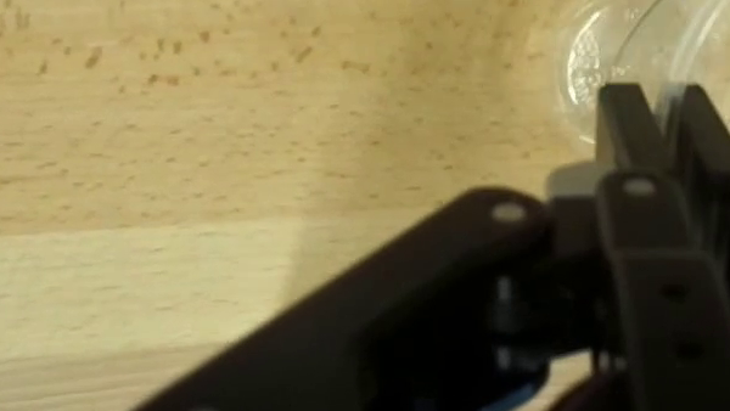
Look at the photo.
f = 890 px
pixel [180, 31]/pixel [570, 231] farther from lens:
pixel [180, 31]
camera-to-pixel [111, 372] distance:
31.4 cm
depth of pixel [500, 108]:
26.7 cm
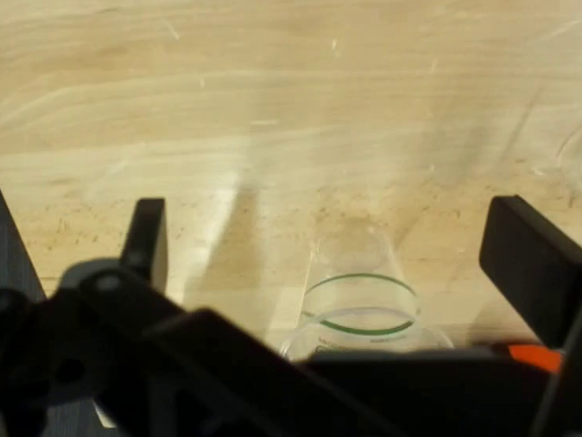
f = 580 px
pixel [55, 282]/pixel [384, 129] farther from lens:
pixel [55, 282]
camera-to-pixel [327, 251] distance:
38.1 cm
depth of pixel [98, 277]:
11.2 cm
